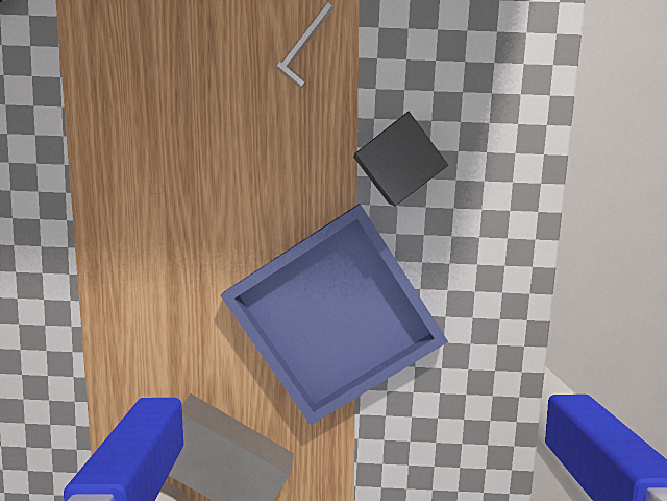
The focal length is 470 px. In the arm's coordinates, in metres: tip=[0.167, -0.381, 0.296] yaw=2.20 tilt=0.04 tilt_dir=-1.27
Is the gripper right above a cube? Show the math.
Cube: at (400, 160)
Where the gripper would land: (349, 259)
Offset right in the image ≈ 0.031 m
Offset up in the image ≈ 0.071 m
Image right, in the arm's axes = (cos(yaw), sin(yaw)) = (cos(2.20), sin(2.20)) = (-0.589, 0.808)
Image up, in the arm's axes = (-sin(yaw), cos(yaw)) = (-0.808, -0.589)
Move = offset right × image right + offset up × image up = 0.031 × (-0.589, 0.808) + 0.071 × (-0.808, -0.589) = (-0.076, -0.017) m
Target = tip + move = (0.167, -0.381) + (-0.076, -0.017) = (0.091, -0.398) m
Distance to move = √((-0.076)² + (-0.017)²) = 0.078 m
Lined up (within 0.02 m)? 0.078 ≥ 0.02, so no
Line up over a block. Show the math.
Block: at (228, 456)
Where the gripper would land: (349, 259)
Offset right in the image ≈ -0.089 m
Offset up in the image ≈ -0.144 m
Image right, in the arm's axes = (cos(yaw), sin(yaw)) = (cos(2.20), sin(2.20)) = (-0.589, 0.808)
Image up, in the arm's axes = (-sin(yaw), cos(yaw)) = (-0.808, -0.589)
Move = offset right × image right + offset up × image up = -0.089 × (-0.589, 0.808) + (-0.144) × (-0.808, -0.589) = (0.169, 0.013) m
Target = tip + move = (0.167, -0.381) + (0.169, 0.013) = (0.336, -0.368) m
Distance to move = √(0.169² + 0.013²) = 0.169 m
Lined up to begin with (within 0.02 m)? 0.169 ≥ 0.02, so no
